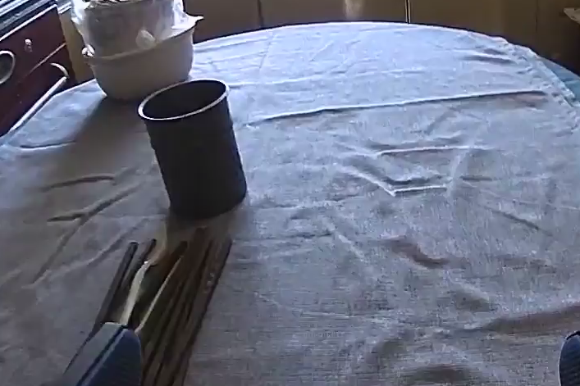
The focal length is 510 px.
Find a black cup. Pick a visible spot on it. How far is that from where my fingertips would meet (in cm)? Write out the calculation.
Where the fingertips would meet: pixel (351, 319), depth ≈ 12.9 cm
Black cup: pixel (189, 125), depth ≈ 39.2 cm
Ahead = object depth - fingertip depth = 39.2 - 12.9 = 26.3 cm
Right of the fingertips ≈ -12.8 cm
Down from the fingertips ≈ -8.1 cm
Straight-line distance = sqrt(ahead^2 + right^2 + down^2) = sqrt(26.3^2 + (-12.8)^2 + (-8.1)^2) = 30.4 cm
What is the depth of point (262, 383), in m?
0.29
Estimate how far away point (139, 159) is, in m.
0.55
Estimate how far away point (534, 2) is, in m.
1.43
